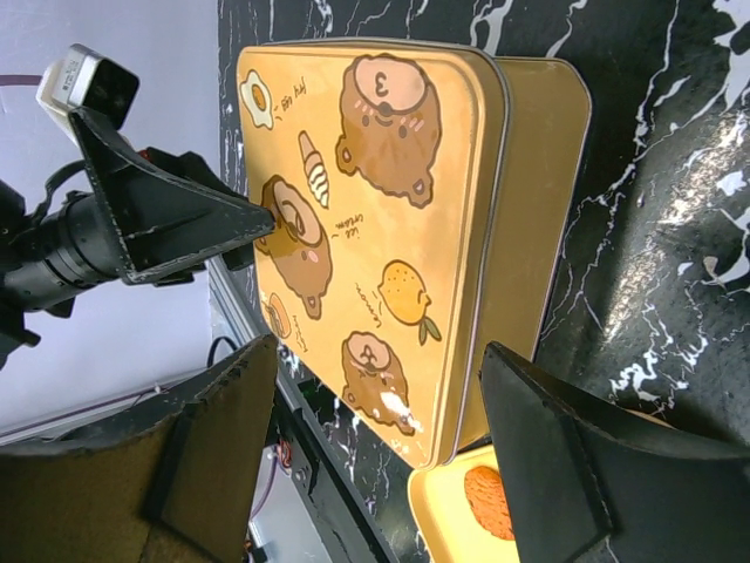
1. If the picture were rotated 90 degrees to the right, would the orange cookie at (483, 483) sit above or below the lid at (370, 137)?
below
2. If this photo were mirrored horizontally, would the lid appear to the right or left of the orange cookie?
right
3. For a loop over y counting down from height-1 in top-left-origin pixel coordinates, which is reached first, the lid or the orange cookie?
the orange cookie
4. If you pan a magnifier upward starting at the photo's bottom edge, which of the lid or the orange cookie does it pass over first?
the orange cookie
